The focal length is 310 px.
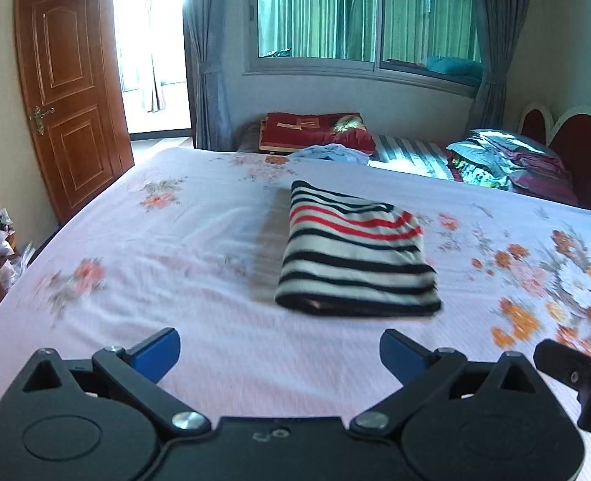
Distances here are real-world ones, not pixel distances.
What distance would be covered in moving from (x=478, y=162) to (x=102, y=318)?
1603 mm

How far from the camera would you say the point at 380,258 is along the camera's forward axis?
0.46m

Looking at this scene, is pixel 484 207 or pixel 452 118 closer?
pixel 484 207

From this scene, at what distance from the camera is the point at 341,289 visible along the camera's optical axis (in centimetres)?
41.0

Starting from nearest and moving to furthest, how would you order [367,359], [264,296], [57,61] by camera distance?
[367,359] < [264,296] < [57,61]

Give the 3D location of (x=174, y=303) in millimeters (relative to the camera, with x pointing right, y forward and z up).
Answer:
(-176, 422, -90)

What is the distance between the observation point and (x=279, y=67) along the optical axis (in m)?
1.87

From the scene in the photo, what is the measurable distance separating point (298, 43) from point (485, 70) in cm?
131.9

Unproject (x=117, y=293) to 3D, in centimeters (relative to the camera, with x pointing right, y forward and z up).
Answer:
(-27.7, 42.5, -8.0)

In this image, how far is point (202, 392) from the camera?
1.053 ft

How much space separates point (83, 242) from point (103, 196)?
17.0 centimetres

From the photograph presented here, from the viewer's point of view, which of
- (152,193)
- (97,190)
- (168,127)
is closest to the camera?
(152,193)

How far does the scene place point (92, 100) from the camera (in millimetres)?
1849

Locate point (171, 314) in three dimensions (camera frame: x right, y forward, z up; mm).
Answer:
(-175, 406, -103)

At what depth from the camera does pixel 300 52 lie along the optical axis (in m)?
1.91

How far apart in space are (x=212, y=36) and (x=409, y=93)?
132.8cm

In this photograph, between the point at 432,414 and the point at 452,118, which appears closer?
the point at 432,414

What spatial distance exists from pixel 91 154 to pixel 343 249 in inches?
94.13

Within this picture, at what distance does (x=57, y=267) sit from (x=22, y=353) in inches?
7.43

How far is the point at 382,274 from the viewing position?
1.450 ft

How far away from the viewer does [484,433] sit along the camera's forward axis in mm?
49

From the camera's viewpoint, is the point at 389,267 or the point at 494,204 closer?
the point at 389,267

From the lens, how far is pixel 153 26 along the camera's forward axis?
2818 mm
